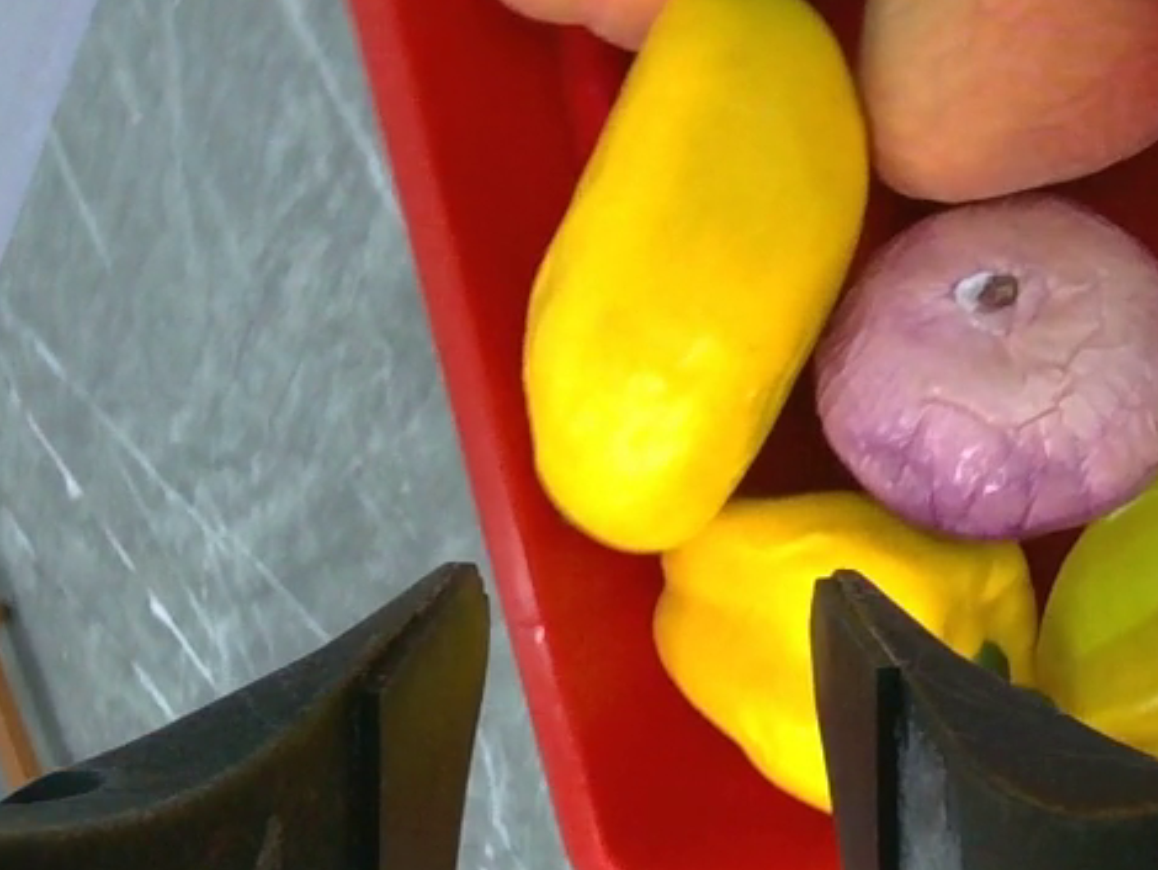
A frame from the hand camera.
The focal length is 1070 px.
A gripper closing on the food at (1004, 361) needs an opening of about 7 centimetres.
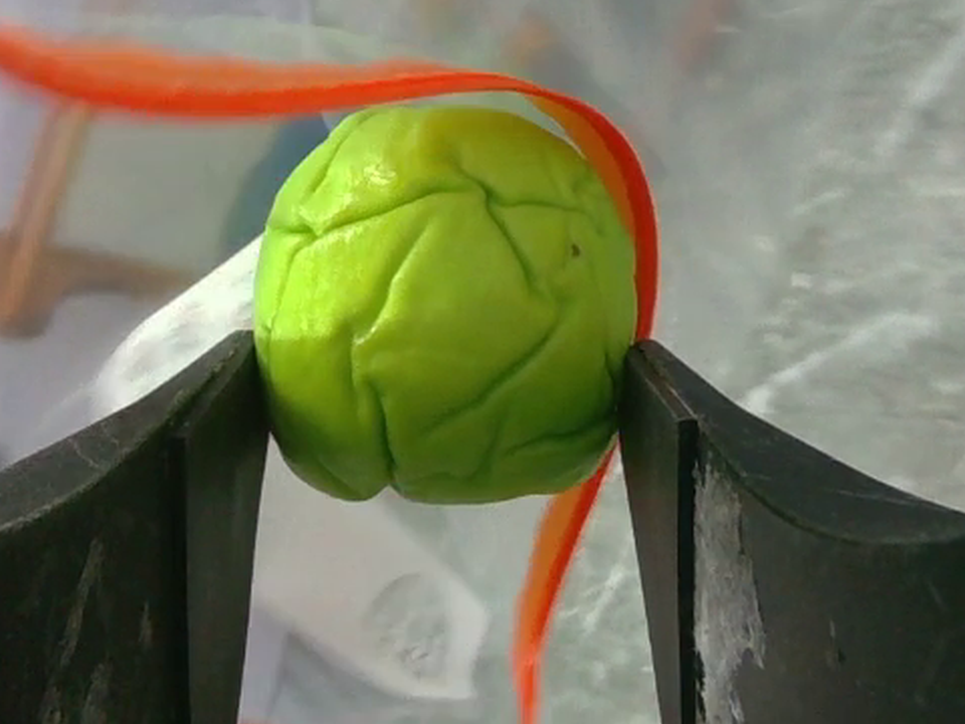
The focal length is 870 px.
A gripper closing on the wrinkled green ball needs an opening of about 6 centimetres.
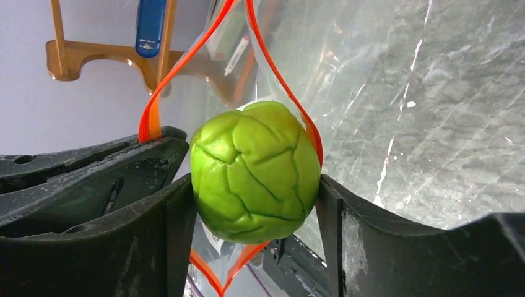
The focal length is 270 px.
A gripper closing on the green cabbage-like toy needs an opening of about 6 centimetres.
